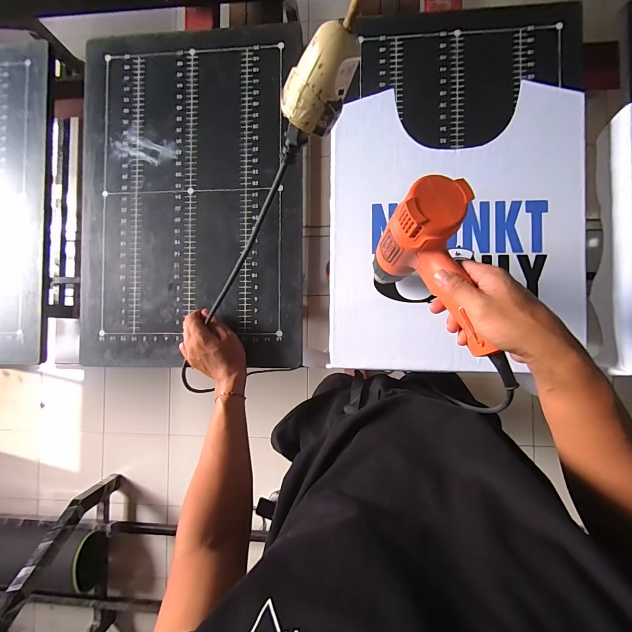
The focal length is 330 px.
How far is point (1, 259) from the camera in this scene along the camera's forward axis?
3.409 feet

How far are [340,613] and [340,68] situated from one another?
0.340 metres

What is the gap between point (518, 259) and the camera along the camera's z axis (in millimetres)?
530

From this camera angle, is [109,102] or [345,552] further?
[109,102]

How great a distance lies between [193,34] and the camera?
23.60 inches

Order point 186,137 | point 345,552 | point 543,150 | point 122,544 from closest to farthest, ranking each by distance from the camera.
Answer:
point 345,552 < point 543,150 < point 186,137 < point 122,544

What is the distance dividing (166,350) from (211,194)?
287mm

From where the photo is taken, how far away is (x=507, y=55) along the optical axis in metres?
0.535

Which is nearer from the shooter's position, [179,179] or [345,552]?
[345,552]

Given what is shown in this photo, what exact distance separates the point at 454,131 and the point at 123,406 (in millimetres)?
1823

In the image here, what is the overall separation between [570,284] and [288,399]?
0.652 m

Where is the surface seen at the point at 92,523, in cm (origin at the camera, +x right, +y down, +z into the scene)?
(-98.8, 91.7, 144.4)

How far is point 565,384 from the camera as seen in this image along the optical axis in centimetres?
27.7

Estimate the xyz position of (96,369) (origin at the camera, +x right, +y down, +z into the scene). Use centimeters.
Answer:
(-106.0, 26.0, 157.5)

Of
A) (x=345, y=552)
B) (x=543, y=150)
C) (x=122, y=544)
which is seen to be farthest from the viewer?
(x=122, y=544)

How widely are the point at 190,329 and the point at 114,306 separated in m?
0.186

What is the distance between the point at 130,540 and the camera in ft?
5.125

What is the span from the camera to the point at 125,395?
1.670 m

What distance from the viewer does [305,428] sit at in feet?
1.684

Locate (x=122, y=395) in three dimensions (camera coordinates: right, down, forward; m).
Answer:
(-0.983, 0.406, 1.660)

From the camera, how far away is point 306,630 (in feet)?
0.588

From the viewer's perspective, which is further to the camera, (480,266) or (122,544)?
(122,544)

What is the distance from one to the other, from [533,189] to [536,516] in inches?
19.54
